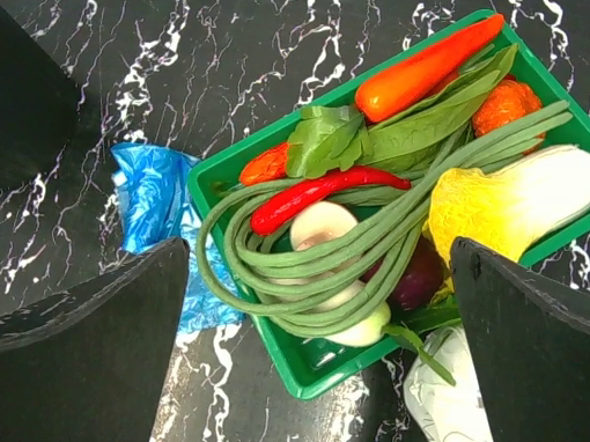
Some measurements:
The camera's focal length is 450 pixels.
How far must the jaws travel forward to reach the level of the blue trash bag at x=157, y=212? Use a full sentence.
Depth-wise, along the approach, the blue trash bag at x=157, y=212 lies in front of the fingers by 21.6 cm.
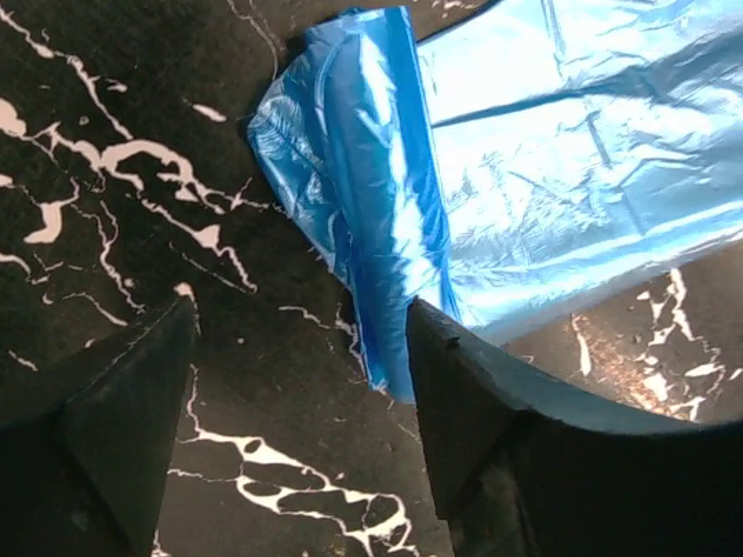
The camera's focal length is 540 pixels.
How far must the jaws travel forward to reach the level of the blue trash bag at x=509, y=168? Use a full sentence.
Depth-wise, along the approach, the blue trash bag at x=509, y=168 lies in front of the fingers by 5.7 cm.
